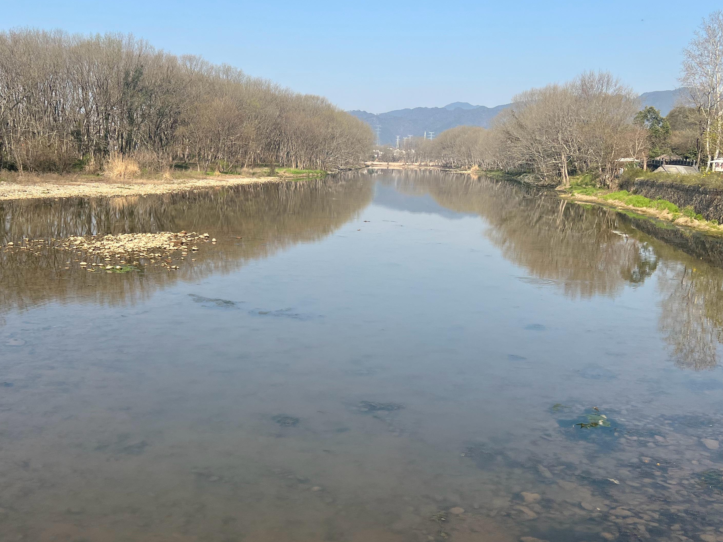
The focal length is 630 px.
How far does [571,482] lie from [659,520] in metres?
0.92

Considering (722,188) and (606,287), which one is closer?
(606,287)

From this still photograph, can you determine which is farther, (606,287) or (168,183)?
(168,183)

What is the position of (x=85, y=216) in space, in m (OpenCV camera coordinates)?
(-13.73, -2.73, 30.40)

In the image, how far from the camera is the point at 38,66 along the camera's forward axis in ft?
196

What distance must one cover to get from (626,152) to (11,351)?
70103 millimetres

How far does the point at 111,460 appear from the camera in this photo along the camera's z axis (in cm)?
702

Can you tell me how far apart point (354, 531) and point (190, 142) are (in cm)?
7634

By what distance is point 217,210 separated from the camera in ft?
121

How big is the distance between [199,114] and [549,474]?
2895 inches

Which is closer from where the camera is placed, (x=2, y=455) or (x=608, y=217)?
(x=2, y=455)

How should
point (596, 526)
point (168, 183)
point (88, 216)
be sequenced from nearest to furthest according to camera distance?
point (596, 526), point (88, 216), point (168, 183)

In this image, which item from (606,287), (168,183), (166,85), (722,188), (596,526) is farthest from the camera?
(166,85)

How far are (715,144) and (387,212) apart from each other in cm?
3273

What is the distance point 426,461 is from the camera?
7414 mm

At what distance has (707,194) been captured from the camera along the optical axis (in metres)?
37.7

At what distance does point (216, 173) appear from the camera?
7461 centimetres

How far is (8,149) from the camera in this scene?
187 ft

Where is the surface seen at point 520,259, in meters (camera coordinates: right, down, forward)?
(5.70, -0.42, 23.28)

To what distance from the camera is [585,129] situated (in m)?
73.5

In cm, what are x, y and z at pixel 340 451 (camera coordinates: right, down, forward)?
(-27, 216, 757)

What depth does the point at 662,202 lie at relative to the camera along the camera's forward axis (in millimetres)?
44901

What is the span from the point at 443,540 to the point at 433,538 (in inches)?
3.7
